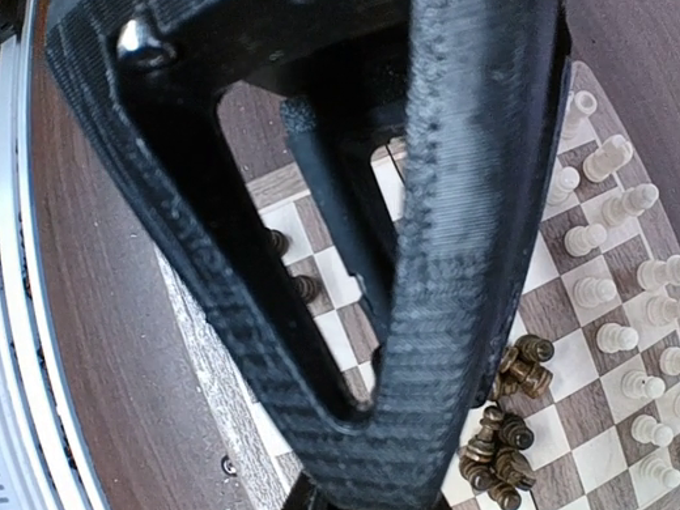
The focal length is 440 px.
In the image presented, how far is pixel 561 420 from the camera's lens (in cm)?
20.5

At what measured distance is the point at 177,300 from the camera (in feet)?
0.774

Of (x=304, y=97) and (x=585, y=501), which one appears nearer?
(x=304, y=97)

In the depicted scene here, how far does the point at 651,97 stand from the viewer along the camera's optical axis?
24.9 centimetres

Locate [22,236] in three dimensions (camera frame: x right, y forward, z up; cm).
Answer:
(-24.2, 28.0, 1.3)

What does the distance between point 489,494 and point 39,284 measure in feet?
1.044

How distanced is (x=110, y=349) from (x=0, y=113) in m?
0.240

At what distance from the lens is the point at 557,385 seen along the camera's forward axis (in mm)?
208

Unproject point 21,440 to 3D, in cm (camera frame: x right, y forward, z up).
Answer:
(-24.1, 25.6, -13.9)

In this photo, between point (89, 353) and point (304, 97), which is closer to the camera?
point (304, 97)

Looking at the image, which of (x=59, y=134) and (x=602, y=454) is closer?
(x=602, y=454)

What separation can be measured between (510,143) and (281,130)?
0.251m

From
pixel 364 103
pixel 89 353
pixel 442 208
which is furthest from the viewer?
pixel 89 353

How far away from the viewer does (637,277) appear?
21.1 cm

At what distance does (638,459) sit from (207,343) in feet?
0.833

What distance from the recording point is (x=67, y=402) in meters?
0.258

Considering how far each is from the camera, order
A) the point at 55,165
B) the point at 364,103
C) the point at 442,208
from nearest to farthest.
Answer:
1. the point at 442,208
2. the point at 364,103
3. the point at 55,165

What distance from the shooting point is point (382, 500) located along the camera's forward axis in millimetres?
51

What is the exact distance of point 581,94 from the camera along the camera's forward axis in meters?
0.198

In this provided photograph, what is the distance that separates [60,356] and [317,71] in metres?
0.277

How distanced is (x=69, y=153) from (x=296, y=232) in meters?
0.196

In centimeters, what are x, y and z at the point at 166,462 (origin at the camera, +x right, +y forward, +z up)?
(-11.0, 24.7, -13.1)

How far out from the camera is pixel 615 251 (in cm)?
21.5
